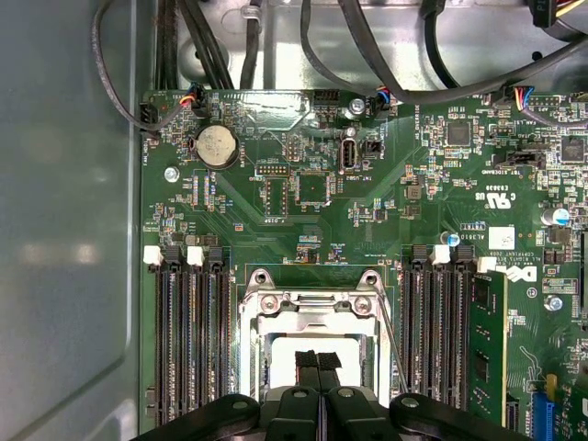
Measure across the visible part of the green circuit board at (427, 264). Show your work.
Physical span ≈ 20.8 cm
Opposite edges: (163, 259), (581, 267)
Span in the image = √((581 - 163)² + (267 - 259)²) = 418 px
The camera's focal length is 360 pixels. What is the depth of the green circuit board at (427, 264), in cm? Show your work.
Depth = focal length × physical span / span in the image = 360 × 20.8 / 418 = 17.9 cm
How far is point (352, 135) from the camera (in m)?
0.174
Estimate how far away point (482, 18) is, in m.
0.198
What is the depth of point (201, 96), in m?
0.174
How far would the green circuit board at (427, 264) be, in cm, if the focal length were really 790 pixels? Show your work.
Depth = focal length × physical span / span in the image = 790 × 20.8 / 418 = 39.3 cm
